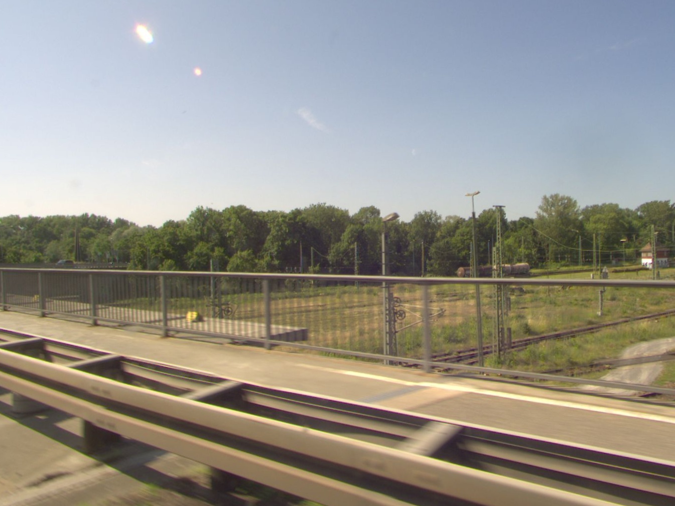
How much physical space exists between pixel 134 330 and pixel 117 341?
1.04m

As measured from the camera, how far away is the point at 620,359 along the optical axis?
3868 centimetres

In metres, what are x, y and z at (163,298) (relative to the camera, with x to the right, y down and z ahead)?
(-2.71, 0.67, 7.90)

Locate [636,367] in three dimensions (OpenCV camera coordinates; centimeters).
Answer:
(2297, 846, 3580)

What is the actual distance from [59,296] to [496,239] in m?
55.0

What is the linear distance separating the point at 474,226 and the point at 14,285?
23364mm

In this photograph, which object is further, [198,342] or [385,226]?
[385,226]

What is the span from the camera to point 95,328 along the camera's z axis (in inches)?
347

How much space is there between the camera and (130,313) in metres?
8.66

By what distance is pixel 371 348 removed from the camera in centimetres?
4435

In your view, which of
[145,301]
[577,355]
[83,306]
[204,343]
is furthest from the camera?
[577,355]

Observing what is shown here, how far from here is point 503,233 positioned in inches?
2324

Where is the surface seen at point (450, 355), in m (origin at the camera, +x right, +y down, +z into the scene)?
(10.33, 8.97, 43.70)

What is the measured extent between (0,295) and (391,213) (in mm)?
11350

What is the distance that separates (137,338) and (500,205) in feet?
186

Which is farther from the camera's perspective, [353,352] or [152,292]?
[353,352]

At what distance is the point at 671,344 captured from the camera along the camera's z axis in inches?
1725

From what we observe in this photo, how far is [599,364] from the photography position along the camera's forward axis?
1477 inches

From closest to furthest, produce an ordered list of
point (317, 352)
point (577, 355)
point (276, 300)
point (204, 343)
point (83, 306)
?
point (276, 300) < point (204, 343) < point (83, 306) < point (577, 355) < point (317, 352)

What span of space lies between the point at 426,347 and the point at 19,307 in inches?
1503

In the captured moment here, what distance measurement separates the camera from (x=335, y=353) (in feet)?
143

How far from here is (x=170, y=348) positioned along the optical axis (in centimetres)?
689

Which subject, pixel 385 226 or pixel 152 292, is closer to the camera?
pixel 152 292
